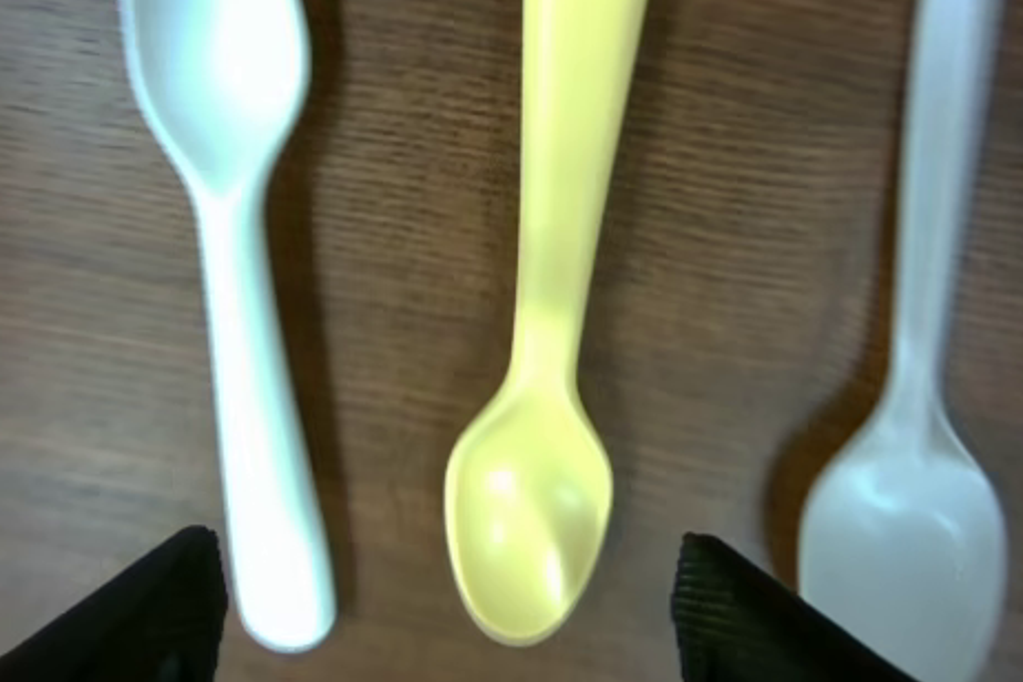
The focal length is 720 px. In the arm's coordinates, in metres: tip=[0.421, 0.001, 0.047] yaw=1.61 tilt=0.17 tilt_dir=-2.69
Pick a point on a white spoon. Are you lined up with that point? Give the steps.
White spoon: at (211, 1)
Going straight down, the gripper lands at: (467, 397)
Gap right in the picture ~ -0.045 m
Gap up in the picture ~ 0.077 m
Picture right, in the arm's axes = (cos(yaw), sin(yaw)) = (cos(1.61), sin(1.61)) = (-0.039, 0.999)
Picture up, in the arm's axes = (-sin(yaw), cos(yaw)) = (-0.999, -0.039)
Move = gap right * picture right + gap up * picture up = -0.045 * (-0.039, 0.999) + 0.077 * (-0.999, -0.039) = (-0.075, -0.048) m
New position = tip + move = (0.421, 0.001) + (-0.075, -0.048) = (0.346, -0.047) m
Distance to move = sqrt((-0.075)**2 + (-0.048)**2) = 0.089 m
Lined up (within 0.02 m)? 0.089 >= 0.02, so no
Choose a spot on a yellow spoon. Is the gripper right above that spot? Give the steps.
Yellow spoon: at (530, 470)
Going straight down, the gripper lands at: (467, 397)
Gap right in the picture ~ 0.014 m
Gap up in the picture ~ -0.010 m
Picture right, in the arm's axes = (cos(yaw), sin(yaw)) = (cos(1.61), sin(1.61)) = (-0.039, 0.999)
Picture up, in the arm's axes = (-sin(yaw), cos(yaw)) = (-0.999, -0.039)
Move = gap right * picture right + gap up * picture up = 0.014 * (-0.039, 0.999) + (-0.010) * (-0.999, -0.039) = (0.009, 0.014) m
New position = tip + move = (0.421, 0.001) + (0.009, 0.014) = (0.430, 0.015) m
Distance to move = sqrt(0.009**2 + 0.014**2) = 0.017 m
Lined up (within 0.02 m)? 0.017 < 0.02, so yes
